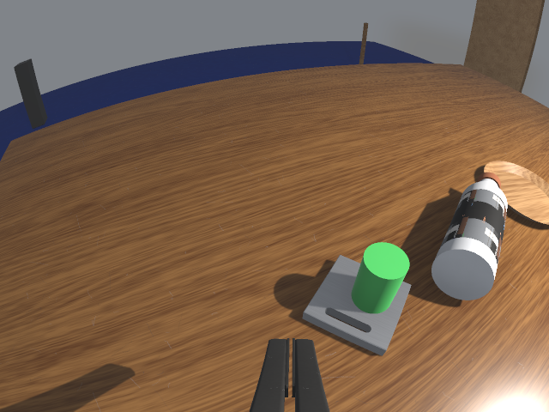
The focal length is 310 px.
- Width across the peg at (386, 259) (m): 0.031
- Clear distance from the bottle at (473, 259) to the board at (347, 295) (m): 0.021
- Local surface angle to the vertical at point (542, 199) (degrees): 90
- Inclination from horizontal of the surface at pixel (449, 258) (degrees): 90
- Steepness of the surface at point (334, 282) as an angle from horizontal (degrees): 0
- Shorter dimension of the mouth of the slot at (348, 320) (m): 0.006
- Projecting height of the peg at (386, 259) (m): 0.041
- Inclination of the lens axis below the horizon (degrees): 41
